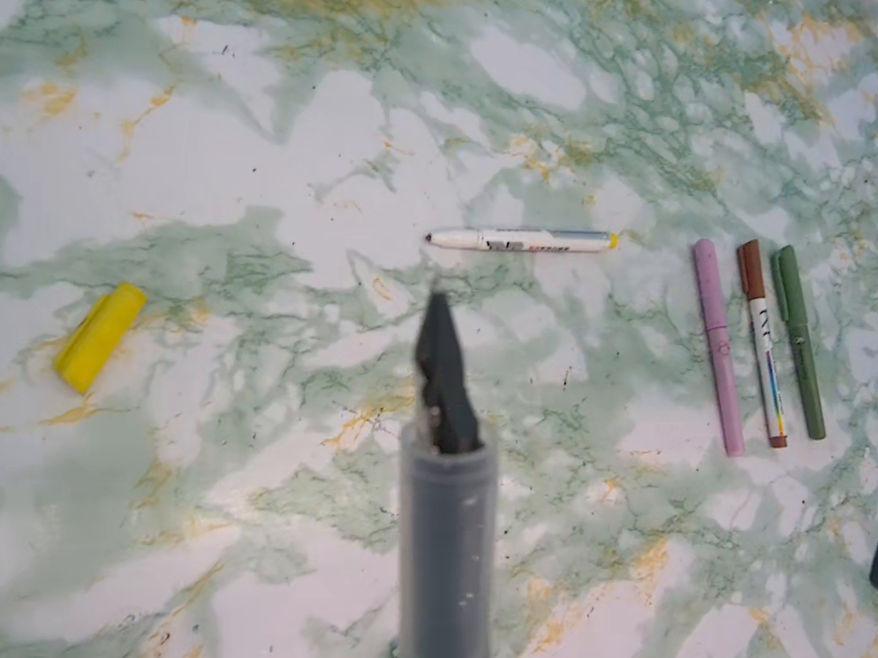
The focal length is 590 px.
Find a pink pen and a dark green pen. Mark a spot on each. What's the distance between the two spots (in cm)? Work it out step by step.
Pink pen: at (704, 250), depth ≈ 39.7 cm
Dark green pen: at (786, 276), depth ≈ 44.2 cm
Gap in the image plane ≈ 8.2 cm
Depth gap = 44.2 - 39.7 = 4.5 cm
Total distance = √(gap in the image plane² + depth gap²) = √(8.2² + 4.5²) = 9.4 cm
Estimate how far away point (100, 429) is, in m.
0.217
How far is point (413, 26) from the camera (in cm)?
31.8
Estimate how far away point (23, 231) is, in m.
0.216
